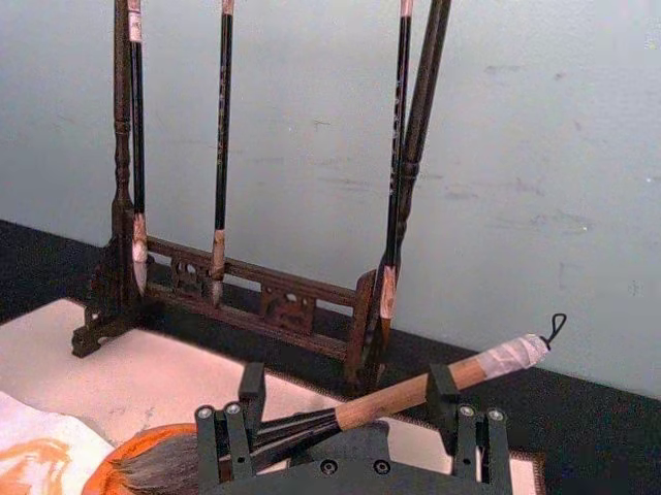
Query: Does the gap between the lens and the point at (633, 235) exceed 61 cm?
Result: No.
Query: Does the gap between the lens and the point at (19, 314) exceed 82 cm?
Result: No.
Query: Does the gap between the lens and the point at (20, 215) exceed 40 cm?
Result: Yes.
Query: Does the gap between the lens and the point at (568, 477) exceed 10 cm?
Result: Yes.
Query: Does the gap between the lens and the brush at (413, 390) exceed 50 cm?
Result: No.
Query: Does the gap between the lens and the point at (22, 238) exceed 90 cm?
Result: No.
